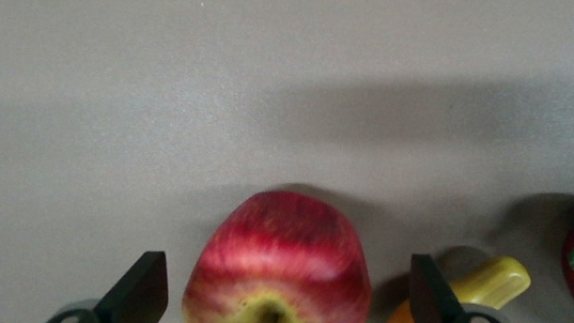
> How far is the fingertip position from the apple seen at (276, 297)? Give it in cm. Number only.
2.2
